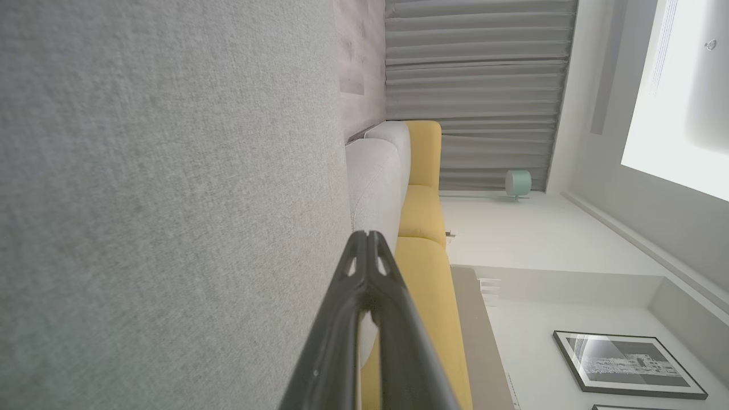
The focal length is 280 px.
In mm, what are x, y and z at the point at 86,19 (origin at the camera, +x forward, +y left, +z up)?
(104, 112, 81)

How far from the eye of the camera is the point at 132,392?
12.4cm

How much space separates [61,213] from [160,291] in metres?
0.057

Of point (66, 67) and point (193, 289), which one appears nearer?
point (66, 67)

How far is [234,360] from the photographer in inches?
7.69

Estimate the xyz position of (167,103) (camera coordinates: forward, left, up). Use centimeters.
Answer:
(14.2, 10.4, 6.1)

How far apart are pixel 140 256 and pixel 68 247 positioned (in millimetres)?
31

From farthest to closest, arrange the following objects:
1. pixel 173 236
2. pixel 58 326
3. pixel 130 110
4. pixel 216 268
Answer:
pixel 216 268
pixel 173 236
pixel 130 110
pixel 58 326

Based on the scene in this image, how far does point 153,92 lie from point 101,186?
54 millimetres

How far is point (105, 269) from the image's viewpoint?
113mm

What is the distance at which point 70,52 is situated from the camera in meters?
0.099

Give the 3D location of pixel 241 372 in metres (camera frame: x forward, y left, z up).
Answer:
(0.202, 0.091, -0.112)

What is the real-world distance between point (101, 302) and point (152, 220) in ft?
0.137

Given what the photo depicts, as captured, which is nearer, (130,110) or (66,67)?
(66,67)

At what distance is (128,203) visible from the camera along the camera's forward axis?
12.3cm

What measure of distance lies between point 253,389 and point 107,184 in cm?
18.2

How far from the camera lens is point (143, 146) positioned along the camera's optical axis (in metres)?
0.130

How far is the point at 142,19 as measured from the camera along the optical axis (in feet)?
0.417

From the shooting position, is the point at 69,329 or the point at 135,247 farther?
the point at 135,247

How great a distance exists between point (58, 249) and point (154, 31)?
0.111 m

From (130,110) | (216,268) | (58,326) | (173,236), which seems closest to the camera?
(58,326)

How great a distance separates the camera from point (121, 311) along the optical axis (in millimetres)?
119

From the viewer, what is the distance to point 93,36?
0.350 feet
